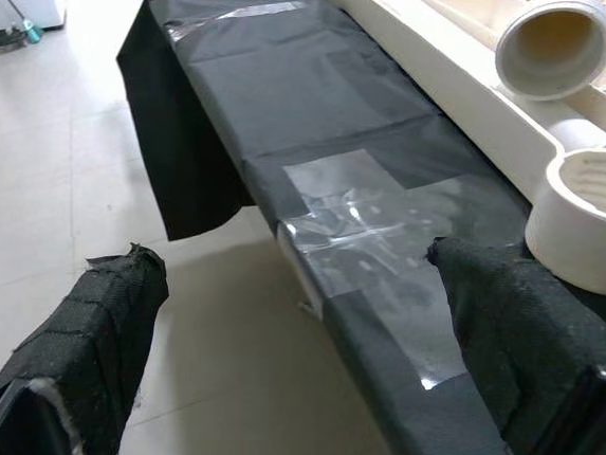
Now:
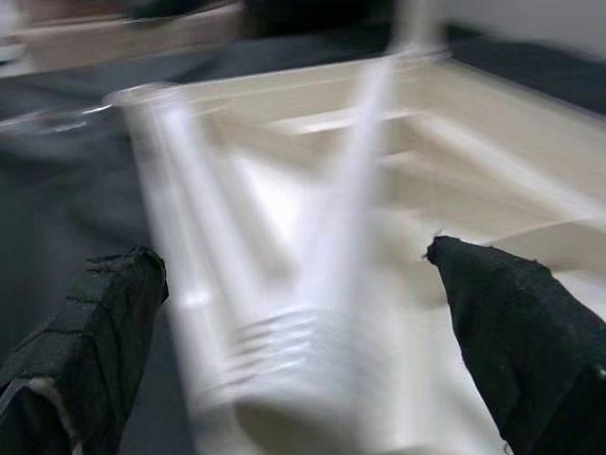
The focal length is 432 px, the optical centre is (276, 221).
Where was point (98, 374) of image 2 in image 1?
on the gripper
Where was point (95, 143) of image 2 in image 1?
[319, 17]
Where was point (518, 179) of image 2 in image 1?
out of view
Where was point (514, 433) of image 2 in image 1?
on the gripper
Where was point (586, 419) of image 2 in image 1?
on the gripper
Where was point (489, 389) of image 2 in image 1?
on the gripper
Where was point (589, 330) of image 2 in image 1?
on the gripper
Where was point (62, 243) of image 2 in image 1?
[358, 68]
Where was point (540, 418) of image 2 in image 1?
on the gripper
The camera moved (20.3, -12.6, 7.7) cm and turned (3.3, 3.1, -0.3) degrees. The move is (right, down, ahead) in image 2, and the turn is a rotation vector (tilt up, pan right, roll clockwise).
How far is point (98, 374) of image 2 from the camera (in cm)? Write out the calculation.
In image 1: it moves with the camera, so can't triangulate
Depth by eye ≈ 6.8 cm
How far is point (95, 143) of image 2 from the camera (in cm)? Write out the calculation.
In image 1: (319, 17)
Lens distortion: small
Corrected for the turn = (319, 17) rotated by (-3.3, -3.1, 0.3) degrees = (296, 48)
Disparity in x = 296 - 95 = 201 px
Pixels from centre = 296 - 276 = 20 px
Depth = (focal length · move right - pixels from centre · move ahead) / disparity = (432 · 20.3 - 20 · 7.7) / 201 = (8769.6 - 154) / 201 = 8615.6 / 201 = 42.9 cm
